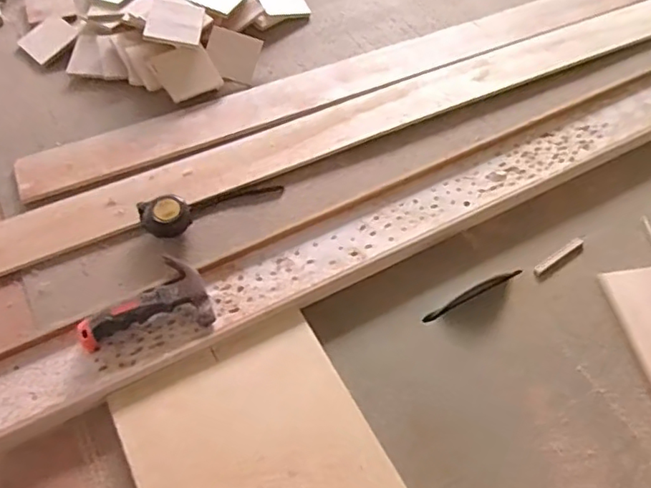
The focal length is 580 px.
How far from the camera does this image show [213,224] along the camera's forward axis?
825mm

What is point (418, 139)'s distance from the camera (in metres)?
0.900

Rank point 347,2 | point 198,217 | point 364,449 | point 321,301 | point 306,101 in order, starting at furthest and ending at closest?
point 347,2 → point 306,101 → point 198,217 → point 321,301 → point 364,449

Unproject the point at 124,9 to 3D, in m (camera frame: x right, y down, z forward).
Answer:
(-0.349, -0.407, 1.002)

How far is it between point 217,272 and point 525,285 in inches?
16.01

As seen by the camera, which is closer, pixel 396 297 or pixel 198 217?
pixel 396 297

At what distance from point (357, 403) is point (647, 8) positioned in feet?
3.043

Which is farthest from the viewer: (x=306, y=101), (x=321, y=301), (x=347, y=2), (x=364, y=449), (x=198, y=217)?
(x=347, y=2)

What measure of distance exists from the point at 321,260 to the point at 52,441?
38.2 cm

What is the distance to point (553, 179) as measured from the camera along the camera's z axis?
855mm

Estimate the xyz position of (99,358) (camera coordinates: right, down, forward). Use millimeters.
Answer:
(-269, 137, 686)

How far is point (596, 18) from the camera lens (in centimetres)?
105.9

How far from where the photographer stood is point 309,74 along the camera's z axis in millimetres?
984

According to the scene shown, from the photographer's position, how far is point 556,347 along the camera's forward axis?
2.355 feet

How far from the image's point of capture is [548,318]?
2.426ft

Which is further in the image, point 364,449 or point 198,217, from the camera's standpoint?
point 198,217

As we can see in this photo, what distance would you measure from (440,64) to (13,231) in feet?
2.387

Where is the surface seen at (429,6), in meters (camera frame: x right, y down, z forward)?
(0.201, -0.462, 1.123)

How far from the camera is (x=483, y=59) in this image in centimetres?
100.3

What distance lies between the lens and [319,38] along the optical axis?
105.5cm

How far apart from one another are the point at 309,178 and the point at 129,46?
392 millimetres

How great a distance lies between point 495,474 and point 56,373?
20.26 inches
